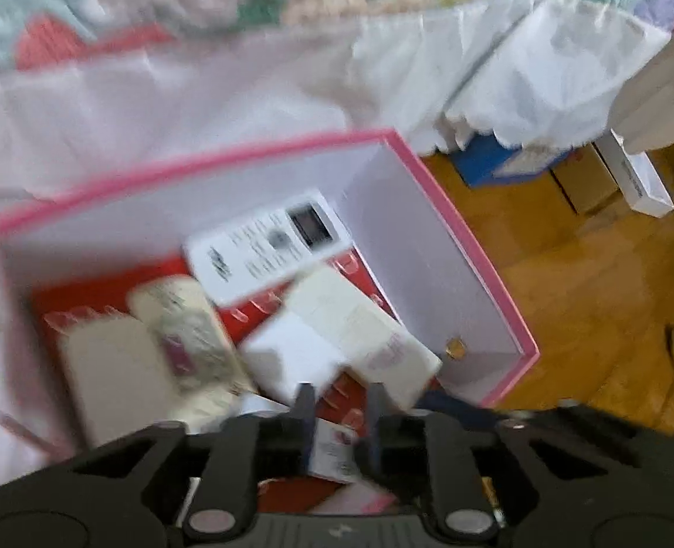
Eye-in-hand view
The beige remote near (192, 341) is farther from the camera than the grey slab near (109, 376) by 0.043 meters.
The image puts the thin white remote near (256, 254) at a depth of 0.313 meters.
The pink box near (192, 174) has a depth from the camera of 0.233 meters.
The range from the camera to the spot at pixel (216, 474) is 0.073 meters.
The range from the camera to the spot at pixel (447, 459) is 0.079 meters.
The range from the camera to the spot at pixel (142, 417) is 0.214 meters.
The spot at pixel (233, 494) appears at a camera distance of 0.066 meters.
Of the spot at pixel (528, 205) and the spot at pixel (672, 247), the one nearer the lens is the spot at pixel (528, 205).
